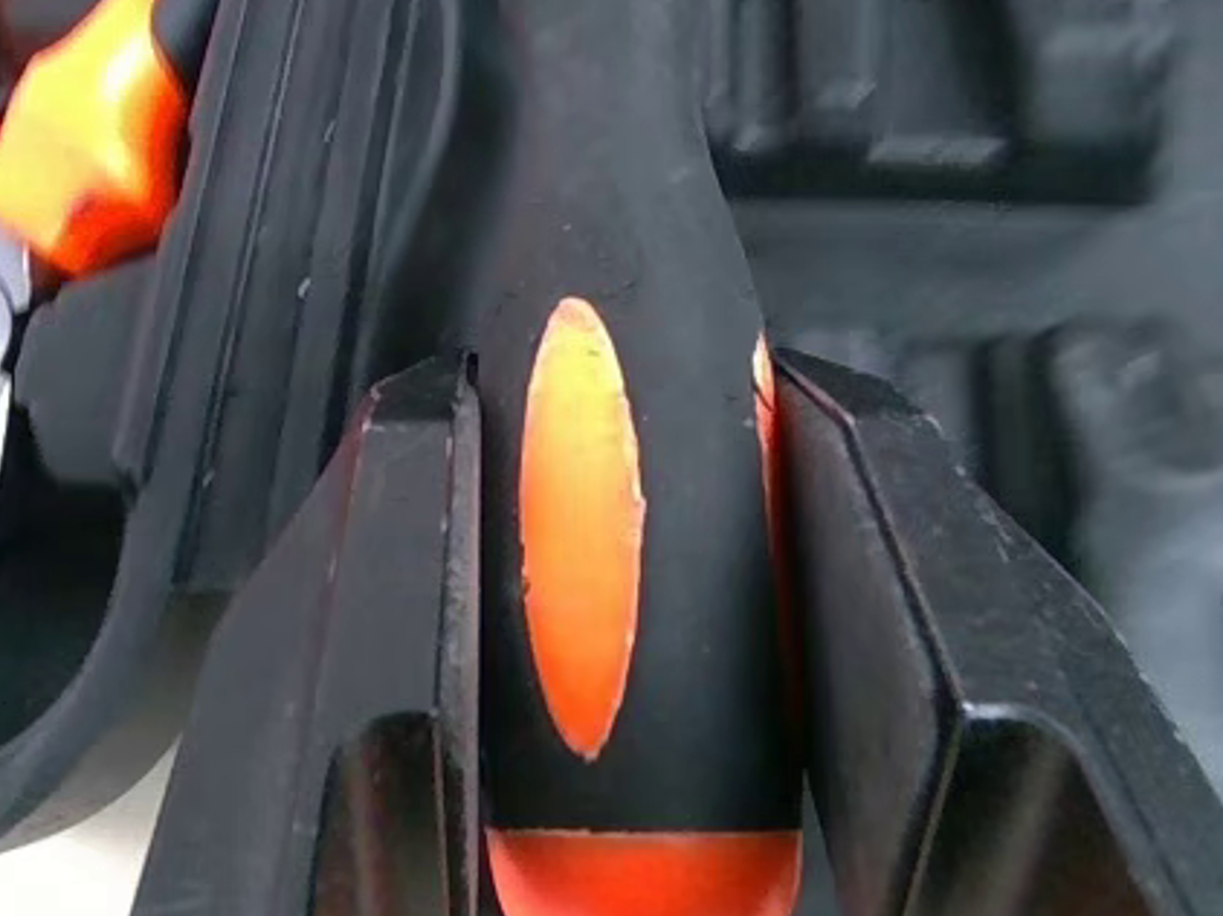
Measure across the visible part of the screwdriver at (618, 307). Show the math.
Actual size ≈ 2.1 cm
Edge pixels: (480, 312), (755, 303)
Size in pixels = sqrt((755 - 480)^2 + (312 - 303)^2) = 275 px
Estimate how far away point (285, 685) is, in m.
0.061
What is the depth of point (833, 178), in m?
0.129
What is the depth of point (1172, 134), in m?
0.126
